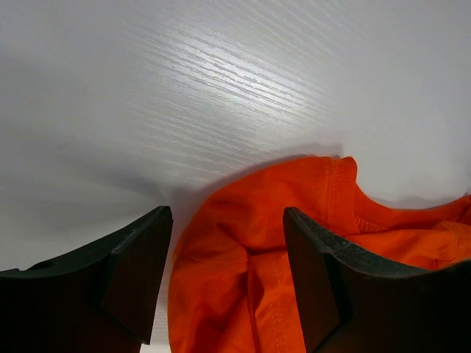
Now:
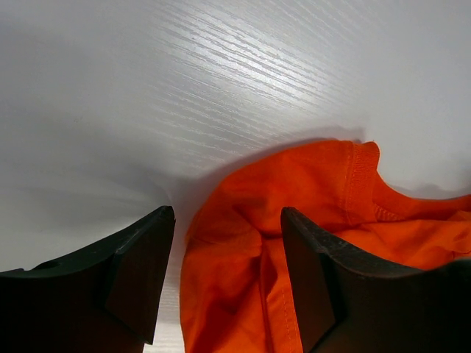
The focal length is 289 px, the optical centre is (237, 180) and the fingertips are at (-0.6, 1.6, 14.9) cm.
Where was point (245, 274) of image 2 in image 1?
[233, 291]
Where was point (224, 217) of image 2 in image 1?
[210, 234]
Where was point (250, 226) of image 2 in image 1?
[235, 243]
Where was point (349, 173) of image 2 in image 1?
[330, 187]
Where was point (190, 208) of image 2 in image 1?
[177, 226]
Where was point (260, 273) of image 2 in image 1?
[248, 288]
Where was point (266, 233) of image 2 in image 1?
[251, 249]
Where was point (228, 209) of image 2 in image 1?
[213, 227]
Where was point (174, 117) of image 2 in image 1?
[158, 141]
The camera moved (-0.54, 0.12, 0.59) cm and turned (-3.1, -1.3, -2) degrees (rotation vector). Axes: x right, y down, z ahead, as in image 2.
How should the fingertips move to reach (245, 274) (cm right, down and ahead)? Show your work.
Same point in image 1: (233, 291)
Lens distortion: small
Without the rotation = (233, 291) rotated by (3.1, 1.3, 2) degrees = (236, 273)
Parallax in x = 236 - 245 = -9 px, too small to triangulate
Estimated depth ~ 17.6 cm
Right of the camera = (x - centre x) * depth / focal length = (245 - 237) * 17.6 / 289 = 0.5 cm
Down from the camera = (y - centre y) * depth / focal length = (274 - 180) * 17.6 / 289 = 5.7 cm
From the fingertips = (right, down, depth) - fingertips = (0.5, 5.7, 17.6) - (-0.6, 1.6, 14.9) = (1.1, 4.1, 2.7) cm
Would the fingertips close on that exact spot? no
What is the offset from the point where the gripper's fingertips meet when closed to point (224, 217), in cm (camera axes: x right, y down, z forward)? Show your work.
Same point in image 1: (210, 234)
Lens distortion: small
Without the rotation = (210, 234) rotated by (3.1, 1.3, 2) degrees = (215, 217)
Parallax in x = 215 - 224 = -9 px, too small to triangulate
Estimated depth ~ 15.5 cm
Right of the camera = (x - centre x) * depth / focal length = (224 - 237) * 15.5 / 289 = -0.7 cm
Down from the camera = (y - centre y) * depth / focal length = (217 - 180) * 15.5 / 289 = 2.0 cm
From the fingertips = (right, down, depth) - fingertips = (-0.7, 2.0, 15.5) - (-0.6, 1.6, 14.9) = (-0.1, 0.4, 0.6) cm
Would the fingertips close on that exact spot? yes
